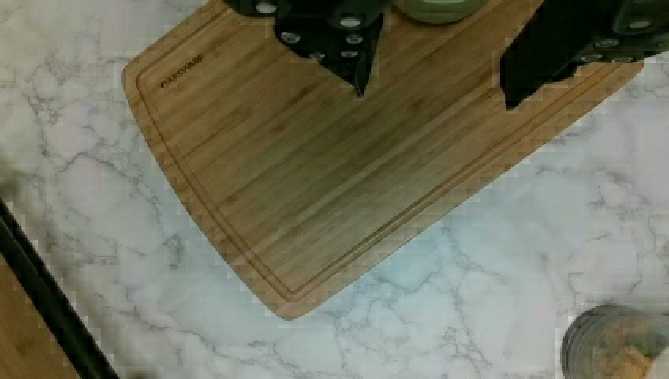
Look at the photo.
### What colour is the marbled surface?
The marbled surface is white with grey veins.

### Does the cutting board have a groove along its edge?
Yes, a groove runs along the edge of the cutting board.

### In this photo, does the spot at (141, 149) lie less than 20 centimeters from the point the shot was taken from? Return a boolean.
False

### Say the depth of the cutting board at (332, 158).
Looking through the camera, the cutting board at (332, 158) is about 44.8 centimeters away.

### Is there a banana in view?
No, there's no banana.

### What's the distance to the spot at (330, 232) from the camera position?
The spot at (330, 232) sits 44.1 centimeters from the camera.

